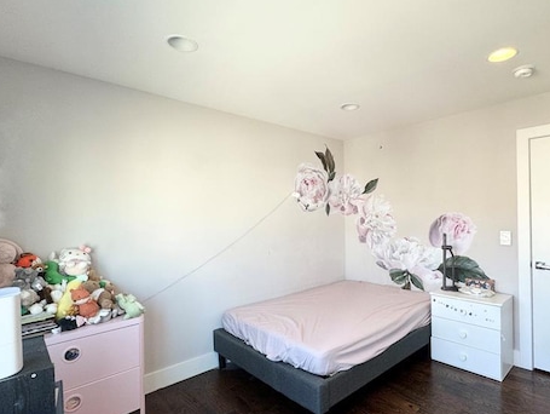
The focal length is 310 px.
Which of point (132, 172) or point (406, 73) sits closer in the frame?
point (406, 73)

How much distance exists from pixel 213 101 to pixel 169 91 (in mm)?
361

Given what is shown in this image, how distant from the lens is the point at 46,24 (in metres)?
1.84

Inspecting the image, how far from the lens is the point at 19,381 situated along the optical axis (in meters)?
1.22

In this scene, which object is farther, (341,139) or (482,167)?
(341,139)

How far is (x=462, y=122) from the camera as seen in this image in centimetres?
300

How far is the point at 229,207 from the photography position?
124 inches

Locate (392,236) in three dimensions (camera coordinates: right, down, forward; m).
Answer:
(1.44, 0.36, 3.65)

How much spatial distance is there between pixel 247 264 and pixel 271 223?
1.72 feet

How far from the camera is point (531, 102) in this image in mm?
2533

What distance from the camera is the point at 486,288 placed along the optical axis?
8.99 feet

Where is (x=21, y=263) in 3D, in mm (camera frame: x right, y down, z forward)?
(-1532, 352, 2127)

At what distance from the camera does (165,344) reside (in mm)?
2728

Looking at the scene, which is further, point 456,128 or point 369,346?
point 456,128

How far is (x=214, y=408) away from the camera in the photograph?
235 cm

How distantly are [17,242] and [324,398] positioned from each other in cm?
219

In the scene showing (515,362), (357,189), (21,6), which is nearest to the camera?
(21,6)

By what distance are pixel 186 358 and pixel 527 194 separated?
336cm

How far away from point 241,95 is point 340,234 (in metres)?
2.30

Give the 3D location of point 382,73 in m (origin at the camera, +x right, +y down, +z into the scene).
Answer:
(0.79, -0.96, 2.21)

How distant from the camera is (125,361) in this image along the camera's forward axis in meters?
2.11

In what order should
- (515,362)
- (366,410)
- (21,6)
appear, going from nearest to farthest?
(21,6) → (366,410) → (515,362)

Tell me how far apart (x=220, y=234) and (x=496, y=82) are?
2.68 metres
